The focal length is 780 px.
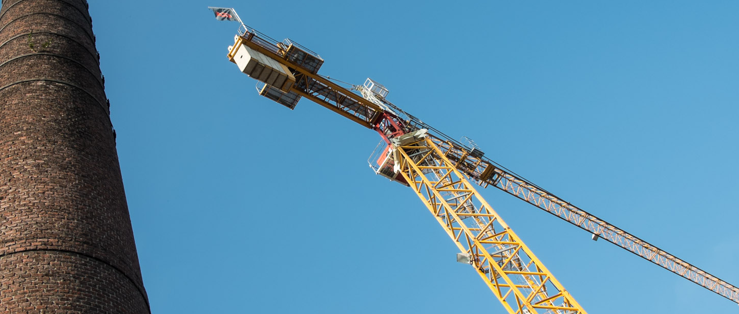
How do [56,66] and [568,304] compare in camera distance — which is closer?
[56,66]

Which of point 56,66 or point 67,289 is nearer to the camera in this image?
point 67,289

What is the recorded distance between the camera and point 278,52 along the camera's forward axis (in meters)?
29.9

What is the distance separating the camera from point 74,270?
10.5 m

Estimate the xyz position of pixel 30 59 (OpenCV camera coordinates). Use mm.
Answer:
(-6445, -1863, 14486)

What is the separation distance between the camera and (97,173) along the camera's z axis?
41.2ft

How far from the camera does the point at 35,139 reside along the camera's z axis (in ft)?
40.6

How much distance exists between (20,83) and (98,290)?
5223 millimetres

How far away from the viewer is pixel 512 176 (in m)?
36.0

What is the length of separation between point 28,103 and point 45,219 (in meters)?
3.16

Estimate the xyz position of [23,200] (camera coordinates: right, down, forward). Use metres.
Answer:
(-5.07, 0.64, 11.21)

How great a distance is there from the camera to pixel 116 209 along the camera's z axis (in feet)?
40.6

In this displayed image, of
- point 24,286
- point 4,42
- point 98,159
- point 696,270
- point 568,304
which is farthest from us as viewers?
point 696,270

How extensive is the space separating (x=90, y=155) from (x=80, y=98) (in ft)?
5.72

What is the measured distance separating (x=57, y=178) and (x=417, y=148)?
839 inches

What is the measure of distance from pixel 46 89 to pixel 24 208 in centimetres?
336

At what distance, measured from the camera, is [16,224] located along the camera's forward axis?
10823 millimetres

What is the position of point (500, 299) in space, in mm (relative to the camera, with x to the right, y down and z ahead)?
(4364, 4788, 26466)

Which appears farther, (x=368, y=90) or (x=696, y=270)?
(x=696, y=270)

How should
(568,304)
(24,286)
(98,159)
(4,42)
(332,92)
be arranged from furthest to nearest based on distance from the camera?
(332,92)
(568,304)
(4,42)
(98,159)
(24,286)

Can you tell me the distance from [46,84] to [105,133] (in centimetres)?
135

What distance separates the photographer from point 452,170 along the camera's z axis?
30374 mm

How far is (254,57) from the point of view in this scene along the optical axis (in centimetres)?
2884
